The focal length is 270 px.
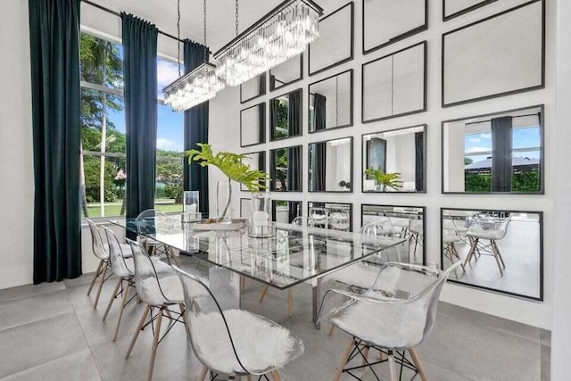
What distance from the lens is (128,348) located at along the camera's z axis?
1.79 metres

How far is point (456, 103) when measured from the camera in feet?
8.03

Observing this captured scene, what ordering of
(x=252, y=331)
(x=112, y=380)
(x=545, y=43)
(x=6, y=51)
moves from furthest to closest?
(x=6, y=51) → (x=545, y=43) → (x=112, y=380) → (x=252, y=331)

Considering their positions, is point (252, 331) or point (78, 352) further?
point (78, 352)

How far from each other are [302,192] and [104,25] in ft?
11.1

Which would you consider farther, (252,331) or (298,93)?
(298,93)

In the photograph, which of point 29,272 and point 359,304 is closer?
point 359,304

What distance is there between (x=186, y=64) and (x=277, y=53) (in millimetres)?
2547

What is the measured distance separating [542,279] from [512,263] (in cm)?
20

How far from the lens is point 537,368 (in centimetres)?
165

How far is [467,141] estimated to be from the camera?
240 cm

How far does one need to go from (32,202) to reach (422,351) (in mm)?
4115

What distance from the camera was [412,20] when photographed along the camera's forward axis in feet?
8.91

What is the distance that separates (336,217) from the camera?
10.9 feet

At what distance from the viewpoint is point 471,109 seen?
2.38 m

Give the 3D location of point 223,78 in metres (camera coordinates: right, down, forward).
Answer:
(-0.61, -1.11, 2.70)

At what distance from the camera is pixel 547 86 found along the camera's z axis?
2033mm

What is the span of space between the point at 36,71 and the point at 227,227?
2.84 metres

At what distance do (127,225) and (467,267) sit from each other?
322cm

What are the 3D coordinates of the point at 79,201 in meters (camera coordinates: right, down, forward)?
(-2.48, 0.13, 3.30)

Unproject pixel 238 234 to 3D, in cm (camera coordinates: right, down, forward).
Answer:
(-39, 36, 225)

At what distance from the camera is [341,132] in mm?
3305

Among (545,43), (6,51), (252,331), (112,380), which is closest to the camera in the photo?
(252,331)
